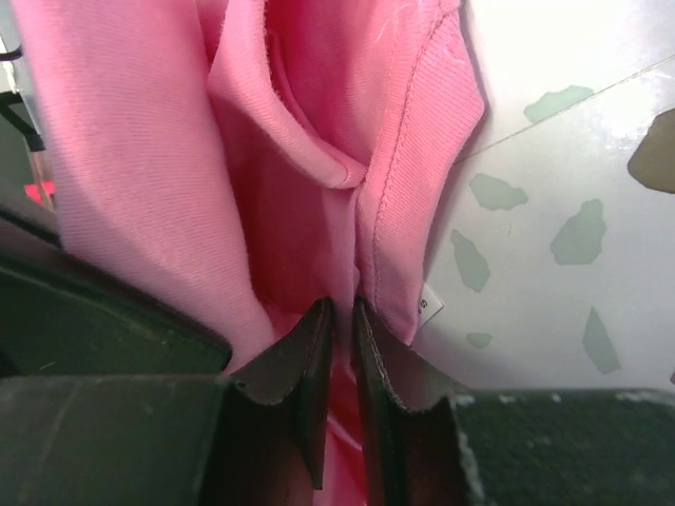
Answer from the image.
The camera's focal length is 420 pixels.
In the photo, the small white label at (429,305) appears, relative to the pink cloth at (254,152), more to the right.
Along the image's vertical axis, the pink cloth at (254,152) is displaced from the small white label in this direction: up.
